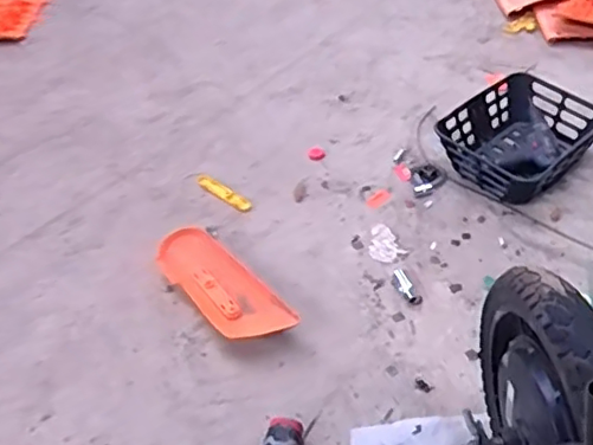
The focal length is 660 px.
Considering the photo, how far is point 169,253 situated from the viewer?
4.425 ft

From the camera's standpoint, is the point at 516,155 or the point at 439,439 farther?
the point at 516,155

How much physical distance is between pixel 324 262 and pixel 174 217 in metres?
0.343

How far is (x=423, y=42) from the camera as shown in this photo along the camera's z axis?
189.7cm

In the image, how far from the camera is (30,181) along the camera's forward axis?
155.4 cm

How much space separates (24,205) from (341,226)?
26.30 inches

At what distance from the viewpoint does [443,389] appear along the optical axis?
1096 mm

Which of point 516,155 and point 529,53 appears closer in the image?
point 516,155

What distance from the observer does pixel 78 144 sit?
5.251 feet

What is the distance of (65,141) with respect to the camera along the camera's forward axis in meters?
1.606

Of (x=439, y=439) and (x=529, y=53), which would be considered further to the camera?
(x=529, y=53)

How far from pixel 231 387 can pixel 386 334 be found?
0.282 meters

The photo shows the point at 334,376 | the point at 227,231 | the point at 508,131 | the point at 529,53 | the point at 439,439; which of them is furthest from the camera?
the point at 529,53

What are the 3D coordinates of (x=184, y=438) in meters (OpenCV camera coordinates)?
(-0.170, 0.340, 1.099)

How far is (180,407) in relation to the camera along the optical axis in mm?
1136

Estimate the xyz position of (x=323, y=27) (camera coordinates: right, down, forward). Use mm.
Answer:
(87, -588, 1975)

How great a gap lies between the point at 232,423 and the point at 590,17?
155.9 cm

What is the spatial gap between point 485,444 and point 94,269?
2.916 feet

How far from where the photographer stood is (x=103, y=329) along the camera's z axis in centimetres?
126.3

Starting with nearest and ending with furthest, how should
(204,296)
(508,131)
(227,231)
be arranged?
(204,296) → (227,231) → (508,131)

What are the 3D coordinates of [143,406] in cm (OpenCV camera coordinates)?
(-24.2, 30.0, 115.0)

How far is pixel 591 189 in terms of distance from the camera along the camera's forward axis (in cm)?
141.9

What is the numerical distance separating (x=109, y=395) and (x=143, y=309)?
0.557 ft
